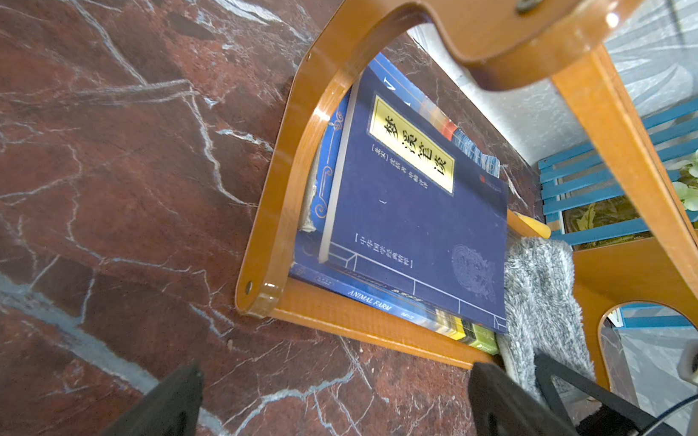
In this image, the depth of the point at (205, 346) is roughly 14 cm.
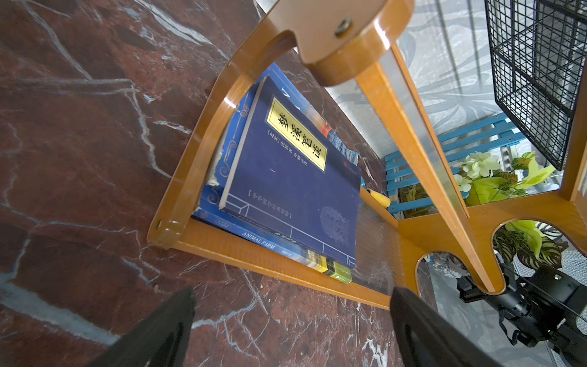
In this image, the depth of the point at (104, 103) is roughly 14 cm.
